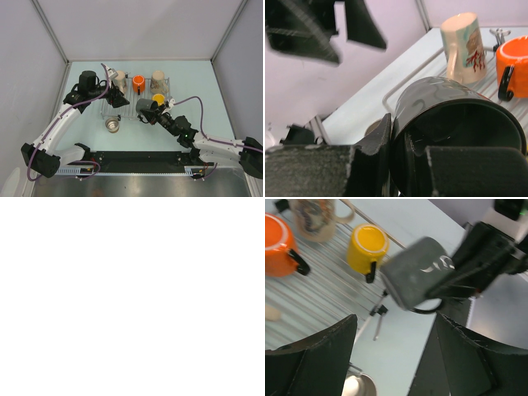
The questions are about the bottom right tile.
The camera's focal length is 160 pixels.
Width-wise, the yellow mug near (368, 246) comes in at 7.7 centimetres.
At full length, the yellow mug near (368, 246) measures close to 11.2 centimetres.
